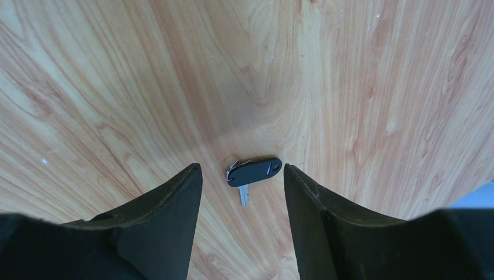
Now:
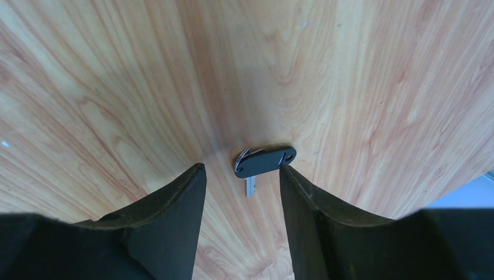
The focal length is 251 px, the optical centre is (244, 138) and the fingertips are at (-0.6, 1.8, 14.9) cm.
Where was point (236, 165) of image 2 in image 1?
[227, 174]
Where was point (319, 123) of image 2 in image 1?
[300, 136]
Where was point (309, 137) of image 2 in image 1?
[293, 149]
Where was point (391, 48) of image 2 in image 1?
[354, 69]
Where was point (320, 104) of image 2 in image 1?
[298, 119]
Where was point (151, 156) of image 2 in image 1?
[155, 169]
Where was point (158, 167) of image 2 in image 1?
[161, 178]
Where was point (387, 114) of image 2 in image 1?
[365, 125]
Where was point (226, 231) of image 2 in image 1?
[226, 239]
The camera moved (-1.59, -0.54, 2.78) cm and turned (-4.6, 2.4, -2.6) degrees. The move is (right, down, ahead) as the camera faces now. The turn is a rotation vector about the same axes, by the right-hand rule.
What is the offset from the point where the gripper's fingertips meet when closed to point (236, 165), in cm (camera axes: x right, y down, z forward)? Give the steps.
Same point in image 1: (227, 174)
Lens distortion: small
With the camera's turn undone = (227, 174) rotated by (4.6, -2.4, 2.6) degrees = (215, 153)
Disparity in x = 215 - 236 = -21 px
Pixels from centre = 215 - 244 = -29 px
Depth = (focal length × move right - pixels from centre × move ahead) / disparity = (251 × (-1.59) - (-29) × 2.78) / (-21) = (-399.09 - (-80.62)) / (-21) = -318.47 / (-21) = 15.2 cm
Right of the camera = (x - centre x) × depth / focal length = (236 - 244) × 15.2 / 251 = -0.5 cm
Down from the camera = (y - centre y) × depth / focal length = (165 - 138) × 15.2 / 251 = 1.6 cm
Offset = (right, down, depth) - fingertips = (-0.5, 1.6, 15.2) - (-0.6, 1.8, 14.9) = (0.1, -0.2, 0.3) cm
Between the fingers? yes
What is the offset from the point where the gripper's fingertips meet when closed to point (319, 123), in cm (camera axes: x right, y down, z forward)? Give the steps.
Same point in image 1: (300, 136)
Lens distortion: small
With the camera's turn undone = (300, 136) rotated by (4.6, -2.4, 2.6) degrees = (290, 118)
Disparity in x = 290 - 319 = -29 px
Pixels from centre = 290 - 244 = 46 px
Depth = (focal length × move right - pixels from centre × move ahead) / disparity = (251 × (-1.59) - 46 × 2.78) / (-29) = (-399.09 - 127.88) / (-29) = -526.97 / (-29) = 18.2 cm
Right of the camera = (x - centre x) × depth / focal length = (319 - 244) × 18.2 / 251 = 5.4 cm
Down from the camera = (y - centre y) × depth / focal length = (123 - 138) × 18.2 / 251 = -1.1 cm
Offset = (right, down, depth) - fingertips = (5.4, -1.1, 18.2) - (-0.6, 1.8, 14.9) = (6.0, -2.9, 3.3) cm
Between the fingers? no
